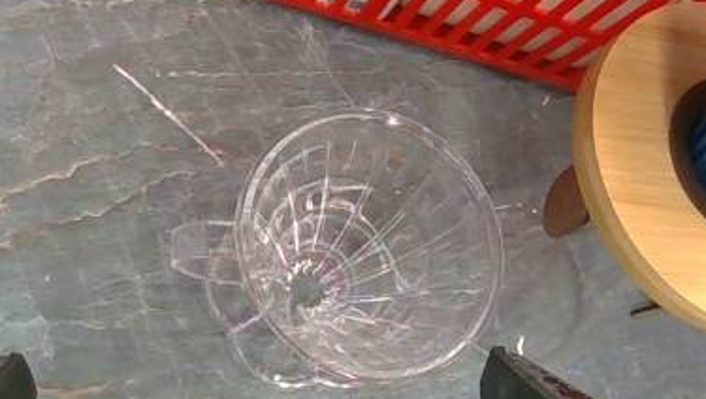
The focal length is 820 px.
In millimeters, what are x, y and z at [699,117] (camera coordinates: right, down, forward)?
(117, -27, 294)

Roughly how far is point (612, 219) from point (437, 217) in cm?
8.3

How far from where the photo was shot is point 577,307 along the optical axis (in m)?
0.427

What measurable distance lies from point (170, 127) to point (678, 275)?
22.5 cm

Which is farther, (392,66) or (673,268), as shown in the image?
(392,66)

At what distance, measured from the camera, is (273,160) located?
0.302 metres

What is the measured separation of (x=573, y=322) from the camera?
423 millimetres

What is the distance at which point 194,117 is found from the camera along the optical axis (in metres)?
0.383

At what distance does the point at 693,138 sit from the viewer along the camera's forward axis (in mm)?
289

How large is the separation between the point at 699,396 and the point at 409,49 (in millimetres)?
237

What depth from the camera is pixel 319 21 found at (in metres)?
0.426

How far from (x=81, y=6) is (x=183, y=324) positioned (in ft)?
0.520

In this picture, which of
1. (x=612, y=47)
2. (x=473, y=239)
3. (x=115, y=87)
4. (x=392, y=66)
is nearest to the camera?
(x=612, y=47)

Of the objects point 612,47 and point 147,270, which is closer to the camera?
point 612,47

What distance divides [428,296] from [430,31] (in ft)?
0.492

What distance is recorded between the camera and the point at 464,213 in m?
0.330

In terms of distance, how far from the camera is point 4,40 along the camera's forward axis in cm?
36.0

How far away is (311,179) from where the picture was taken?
33.2 centimetres

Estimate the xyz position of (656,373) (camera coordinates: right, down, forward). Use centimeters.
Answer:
(15.6, 9.1, 43.2)

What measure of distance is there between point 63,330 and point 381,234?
0.143 meters

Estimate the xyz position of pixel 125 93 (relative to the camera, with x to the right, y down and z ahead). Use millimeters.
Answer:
(-106, -49, 374)

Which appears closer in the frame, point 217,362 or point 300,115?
point 217,362

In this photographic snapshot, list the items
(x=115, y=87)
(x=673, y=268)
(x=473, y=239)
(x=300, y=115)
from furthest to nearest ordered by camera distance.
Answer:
1. (x=300, y=115)
2. (x=115, y=87)
3. (x=473, y=239)
4. (x=673, y=268)
